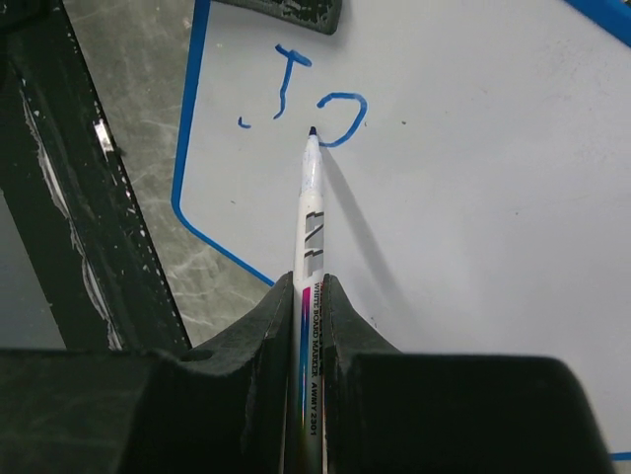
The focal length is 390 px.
The surface at 346,164 is at a depth of 16.3 cm.
The camera sees the surface at 593,230 at a depth of 13.7 cm.
Of the surface at 410,65 and the surface at 40,309, the more distant from the viewpoint is the surface at 40,309.
Measured from the camera, the closer of the surface at 227,230 and the surface at 85,107 is the surface at 227,230.
The estimated distance from the surface at 410,65 to the surface at 593,230 is 8.7 cm.
